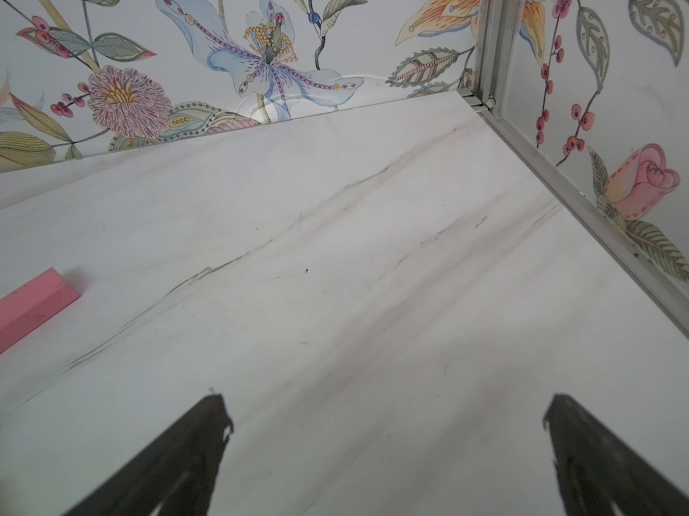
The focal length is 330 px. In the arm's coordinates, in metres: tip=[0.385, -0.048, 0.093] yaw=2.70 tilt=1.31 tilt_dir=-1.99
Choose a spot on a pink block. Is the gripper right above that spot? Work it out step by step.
Pink block: pixel (6, 322)
Where the gripper would land: (397, 494)
Error right in the picture ~ -0.250 m
Error up in the picture ~ 0.081 m
Picture right, in the arm's axes = (cos(yaw), sin(yaw)) = (cos(2.70), sin(2.70)) = (-0.904, 0.427)
Picture up, in the arm's axes = (-sin(yaw), cos(yaw)) = (-0.427, -0.904)
Move = error right * picture right + error up * picture up = -0.250 * (-0.904, 0.427) + 0.081 * (-0.427, -0.904) = (0.191, -0.180) m
Goal = tip + move = (0.385, -0.048) + (0.191, -0.180) = (0.576, -0.228) m
Distance to move = sqrt(0.191**2 + (-0.180)**2) = 0.262 m
Lined up (within 0.02 m)? 0.262 >= 0.02, so no
